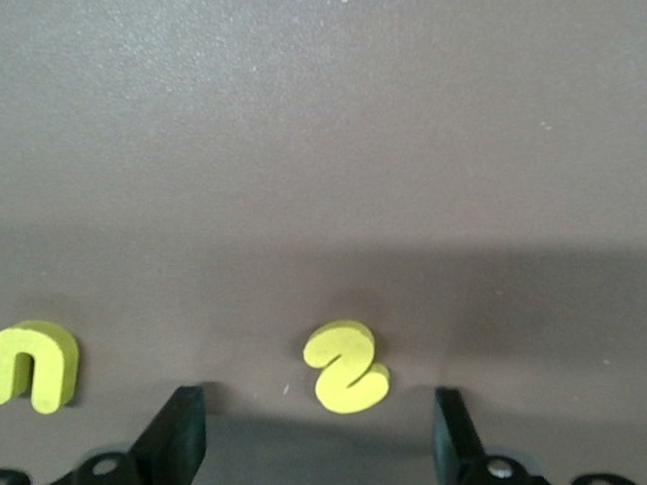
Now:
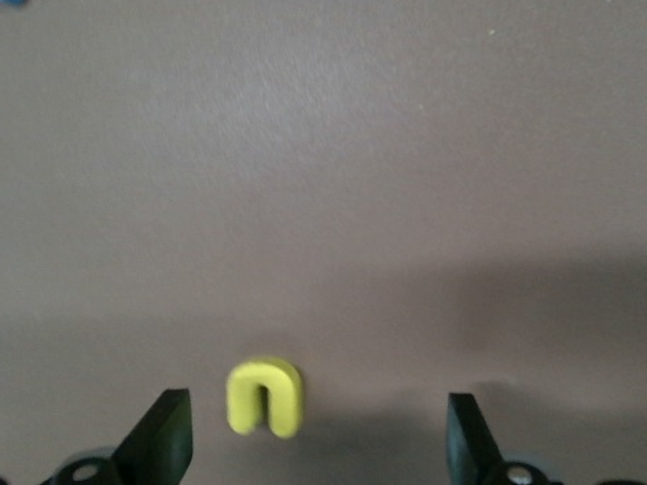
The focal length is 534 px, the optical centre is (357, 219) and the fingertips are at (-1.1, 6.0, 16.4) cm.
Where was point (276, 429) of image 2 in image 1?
[36, 403]
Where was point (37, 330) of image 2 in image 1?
out of view
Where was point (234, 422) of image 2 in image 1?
out of view
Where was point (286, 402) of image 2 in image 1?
[53, 375]
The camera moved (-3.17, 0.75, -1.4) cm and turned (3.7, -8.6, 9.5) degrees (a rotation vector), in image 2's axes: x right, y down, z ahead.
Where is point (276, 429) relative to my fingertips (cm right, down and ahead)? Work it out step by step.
Match in image 1: (36, 403)
Lens distortion: small
With the camera's turn undone = (36, 403) rotated by (-3.7, 8.6, -9.5) degrees = (165, 470)
Disparity in x = 165 − 276 = -111 px
Pixels from centre = 165 − 357 = -192 px
Depth = (focal length × move right − pixels from centre × move ahead) ÷ disparity = (534 × (-3.17) − (-192) × (-1.4)) ÷ (-111) = (-1692.78 − 268.8) ÷ (-111) = -1961.58 ÷ (-111) = 17.7 cm
Right of the camera = (x − centre x) × depth ÷ focal length = (276 − 357) × 17.7 ÷ 534 = -2.7 cm
Down from the camera = (y − centre y) × depth ÷ focal length = (429 − 219) × 17.7 ÷ 534 = 7.0 cm
From the fingertips = (right, down, depth) − fingertips = (-2.7, 7.0, 17.7) − (-1.1, 6.0, 16.4) = (-1.6, 1.0, 1.3) cm
Between the fingers? maybe
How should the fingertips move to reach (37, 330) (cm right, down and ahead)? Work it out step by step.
Match in image 1: out of view, so can't triangulate
Estimated depth ≈ 19.9 cm
Right of the camera ≈ -12.1 cm
Down from the camera ≈ 4.2 cm
From the fingertips = (right, down, depth) − fingertips = (-12.1, 4.2, 19.9) − (-1.1, 6.0, 16.4) = (-11.0, -1.8, 3.5) cm
Between the fingers? no
